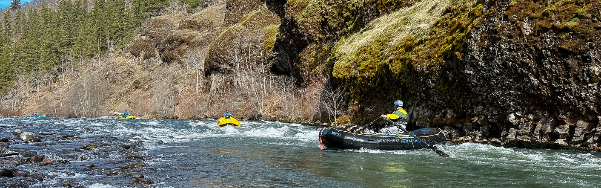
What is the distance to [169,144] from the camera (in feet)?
46.5

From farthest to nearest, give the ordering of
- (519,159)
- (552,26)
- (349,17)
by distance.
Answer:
(349,17), (552,26), (519,159)

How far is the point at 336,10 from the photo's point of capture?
1296 inches

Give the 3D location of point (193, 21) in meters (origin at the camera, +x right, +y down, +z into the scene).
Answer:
(-19.34, -13.15, 72.08)

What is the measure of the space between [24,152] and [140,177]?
13.5 ft

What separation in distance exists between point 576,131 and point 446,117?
4.81 meters

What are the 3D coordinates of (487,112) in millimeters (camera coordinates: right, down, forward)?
(6846, 684, 14586)

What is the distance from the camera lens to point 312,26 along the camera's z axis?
33836 millimetres

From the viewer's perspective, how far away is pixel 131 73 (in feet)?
219

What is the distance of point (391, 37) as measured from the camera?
22.8 metres

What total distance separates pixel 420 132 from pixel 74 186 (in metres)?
10.8

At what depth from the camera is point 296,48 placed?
117 ft

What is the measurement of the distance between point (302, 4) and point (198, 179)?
30.6m

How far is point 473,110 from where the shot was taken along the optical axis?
49.9 feet

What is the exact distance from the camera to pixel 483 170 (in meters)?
9.16

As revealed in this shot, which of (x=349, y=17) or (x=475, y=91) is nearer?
(x=475, y=91)

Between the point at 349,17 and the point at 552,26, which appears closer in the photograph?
the point at 552,26

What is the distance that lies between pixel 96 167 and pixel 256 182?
3.62m

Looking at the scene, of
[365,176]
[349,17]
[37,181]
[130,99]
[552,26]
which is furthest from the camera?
[130,99]

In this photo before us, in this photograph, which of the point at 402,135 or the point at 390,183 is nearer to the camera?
the point at 390,183

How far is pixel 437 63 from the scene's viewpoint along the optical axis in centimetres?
1650

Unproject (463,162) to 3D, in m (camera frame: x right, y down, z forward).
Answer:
(4.18, 1.74, 10.23)

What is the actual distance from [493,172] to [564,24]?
6748 millimetres
